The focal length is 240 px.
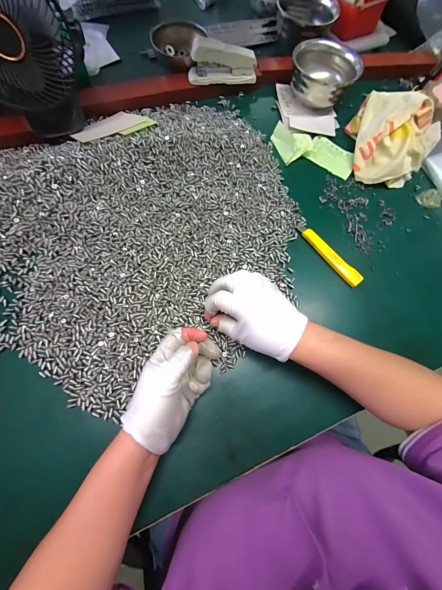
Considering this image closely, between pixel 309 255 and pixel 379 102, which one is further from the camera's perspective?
pixel 379 102

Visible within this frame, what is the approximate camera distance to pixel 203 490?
0.273 metres

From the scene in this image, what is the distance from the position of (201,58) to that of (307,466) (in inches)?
24.75

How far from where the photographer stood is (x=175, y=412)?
9.27 inches

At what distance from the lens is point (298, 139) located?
0.424m

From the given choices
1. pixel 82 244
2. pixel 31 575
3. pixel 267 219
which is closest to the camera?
pixel 31 575

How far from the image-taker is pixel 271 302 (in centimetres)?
28.5

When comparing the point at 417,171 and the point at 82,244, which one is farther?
the point at 417,171

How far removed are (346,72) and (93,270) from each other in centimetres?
57.5

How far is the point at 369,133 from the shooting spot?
0.412 m

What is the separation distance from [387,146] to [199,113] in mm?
337

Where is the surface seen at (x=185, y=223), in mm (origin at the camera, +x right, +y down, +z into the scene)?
(-55, -110, 368)

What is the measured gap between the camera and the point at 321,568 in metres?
0.168

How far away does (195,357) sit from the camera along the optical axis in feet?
0.830

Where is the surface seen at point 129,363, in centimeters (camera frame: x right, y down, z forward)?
(-11.4, 8.5, 29.5)

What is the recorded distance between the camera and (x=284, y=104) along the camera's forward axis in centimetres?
47.3

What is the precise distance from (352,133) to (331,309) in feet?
1.167

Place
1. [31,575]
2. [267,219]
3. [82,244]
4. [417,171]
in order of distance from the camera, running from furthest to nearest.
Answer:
[417,171], [267,219], [82,244], [31,575]

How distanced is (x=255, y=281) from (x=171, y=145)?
0.273 m

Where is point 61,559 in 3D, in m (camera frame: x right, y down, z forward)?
(-0.134, 0.221, 0.199)

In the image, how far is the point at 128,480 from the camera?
21.7 cm

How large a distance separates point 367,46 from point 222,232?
595 millimetres

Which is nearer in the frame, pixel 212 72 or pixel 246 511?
pixel 246 511
